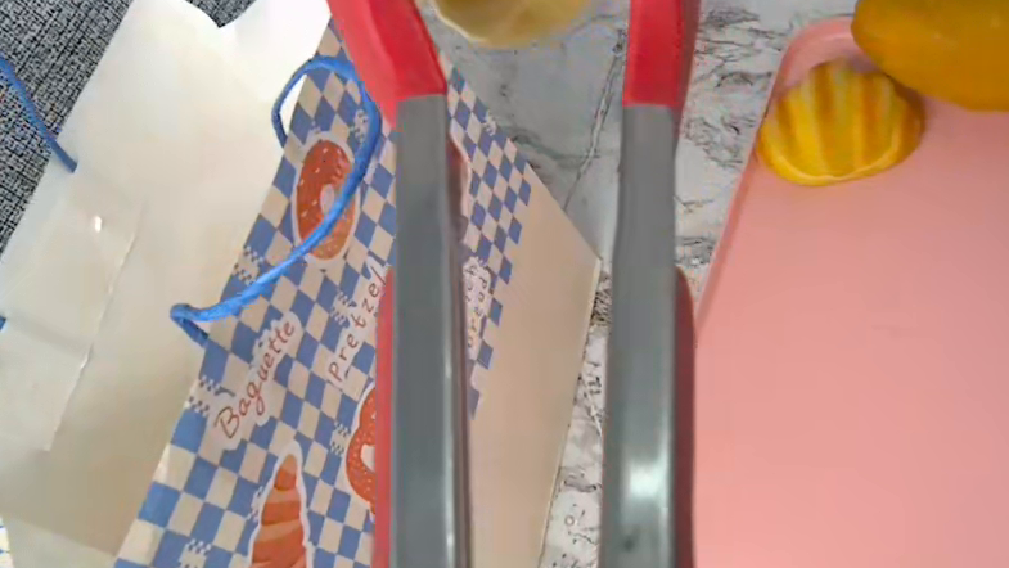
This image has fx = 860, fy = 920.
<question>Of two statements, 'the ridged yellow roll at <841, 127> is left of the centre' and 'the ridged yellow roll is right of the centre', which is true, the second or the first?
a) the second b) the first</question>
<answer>a</answer>
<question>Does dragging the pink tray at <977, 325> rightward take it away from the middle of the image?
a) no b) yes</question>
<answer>b</answer>
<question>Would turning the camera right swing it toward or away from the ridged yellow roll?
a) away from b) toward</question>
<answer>b</answer>
